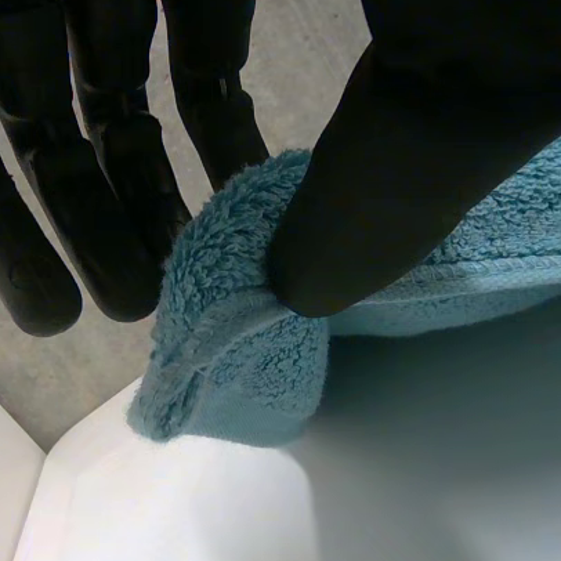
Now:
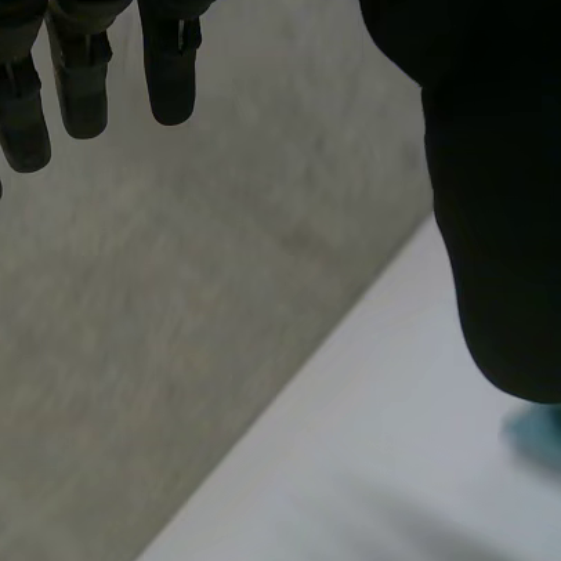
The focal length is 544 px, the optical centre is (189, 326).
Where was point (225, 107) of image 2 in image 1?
out of view
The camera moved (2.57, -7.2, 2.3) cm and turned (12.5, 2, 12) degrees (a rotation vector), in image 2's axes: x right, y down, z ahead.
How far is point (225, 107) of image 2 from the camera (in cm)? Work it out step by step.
In image 1: out of view, so can't triangulate
Depth ≈ 63.9 cm
